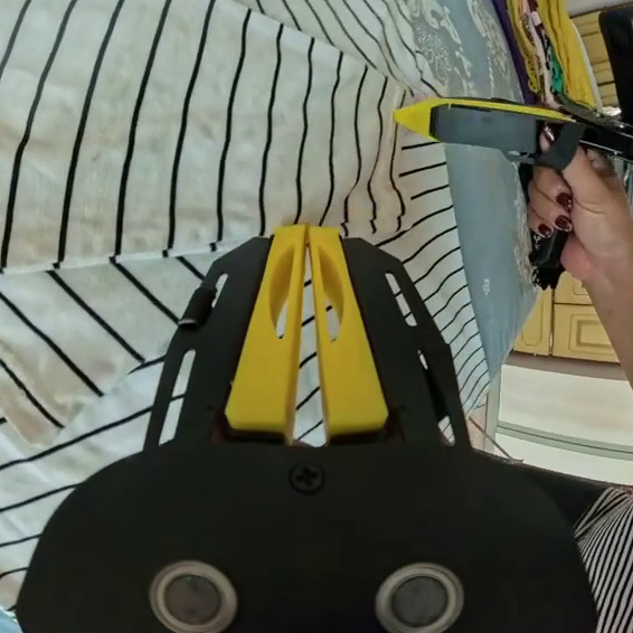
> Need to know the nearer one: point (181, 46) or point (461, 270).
point (181, 46)
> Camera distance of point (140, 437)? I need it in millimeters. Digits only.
159
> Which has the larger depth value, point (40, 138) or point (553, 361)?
point (553, 361)
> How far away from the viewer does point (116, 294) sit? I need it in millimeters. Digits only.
141
